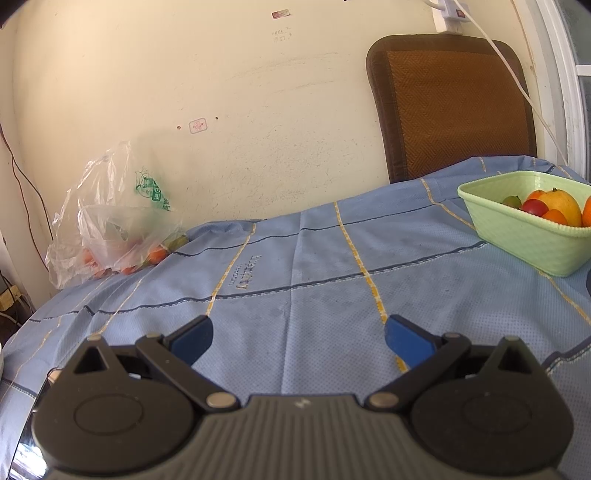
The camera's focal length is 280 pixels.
In the comparison between point (358, 160) and point (486, 239), the closer to the camera is point (486, 239).
Given point (181, 110) and point (223, 350), the farther one from the lens is point (181, 110).
The plastic bag located at (110, 221) sits 399 mm from the camera.
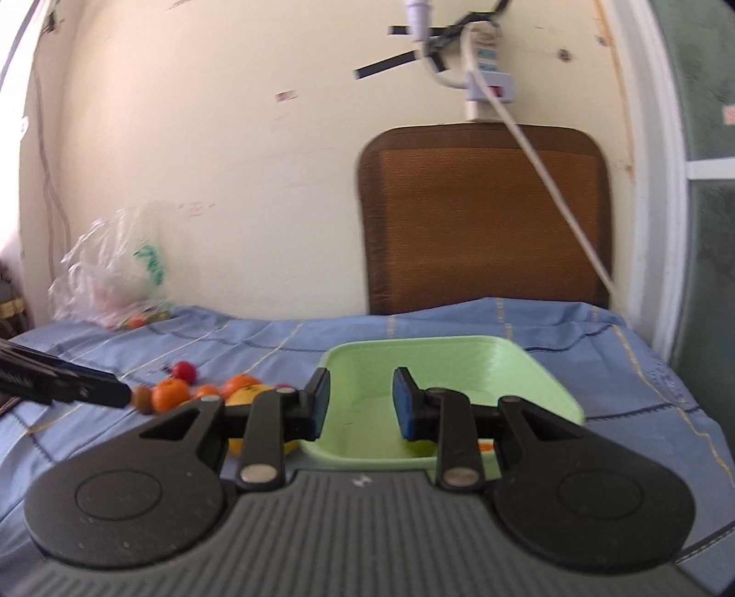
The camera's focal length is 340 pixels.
In the comparison between the plastic bag located at (110, 275) and the basket located at (528, 372), the closer to the camera is the basket.
Given point (234, 363) and point (433, 430), the farther one from the lens is point (234, 363).
Point (351, 459) sits 157 mm from the camera.
